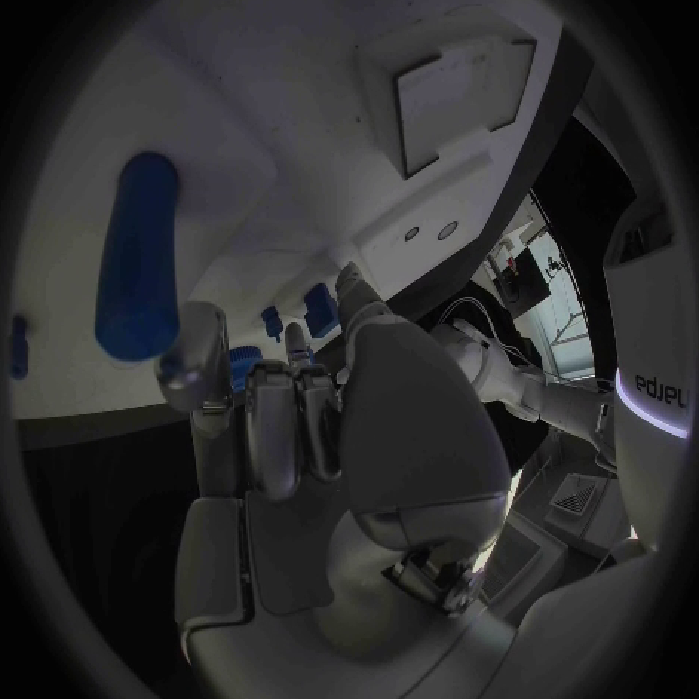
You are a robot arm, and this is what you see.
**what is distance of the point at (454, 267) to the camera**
About 326mm.

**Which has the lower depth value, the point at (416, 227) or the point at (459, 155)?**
The point at (459, 155).

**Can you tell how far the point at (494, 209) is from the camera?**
About 196mm.

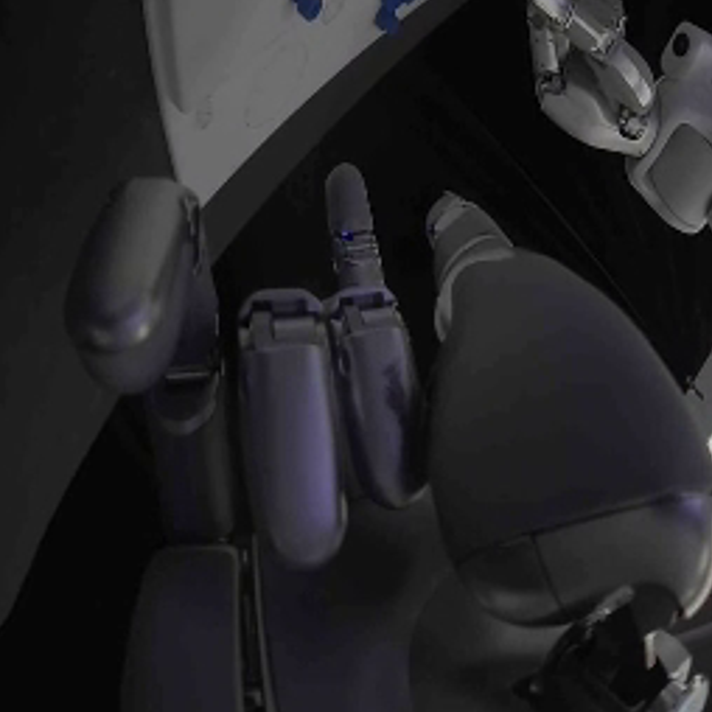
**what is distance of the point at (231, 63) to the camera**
About 156mm.

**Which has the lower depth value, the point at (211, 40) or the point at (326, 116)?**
The point at (211, 40).

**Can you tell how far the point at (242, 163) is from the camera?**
About 283mm.

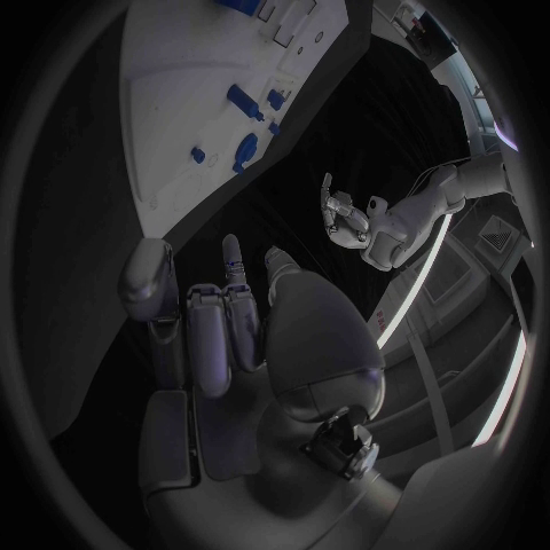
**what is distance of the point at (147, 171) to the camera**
About 102mm.

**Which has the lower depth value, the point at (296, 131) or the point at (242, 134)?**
The point at (242, 134).

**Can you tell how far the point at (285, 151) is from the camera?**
About 655mm.

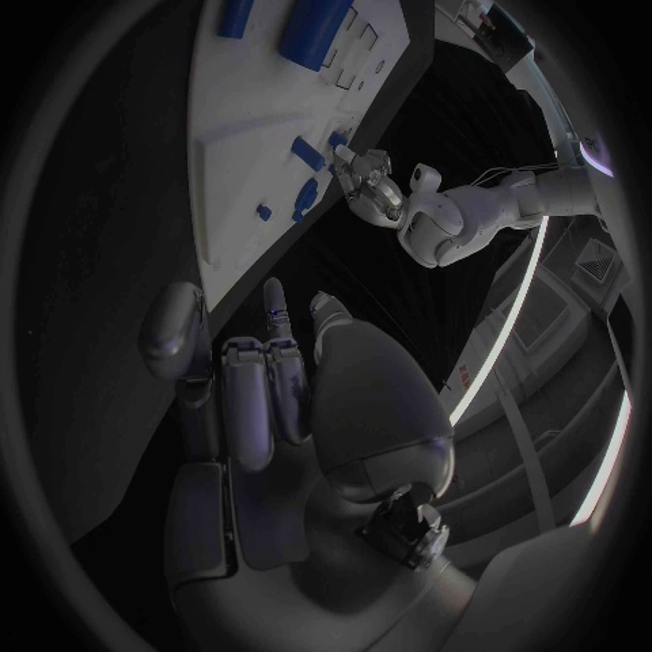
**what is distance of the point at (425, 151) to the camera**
About 660mm.

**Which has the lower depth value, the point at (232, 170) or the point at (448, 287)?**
The point at (232, 170).

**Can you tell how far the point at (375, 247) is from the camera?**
About 858mm.

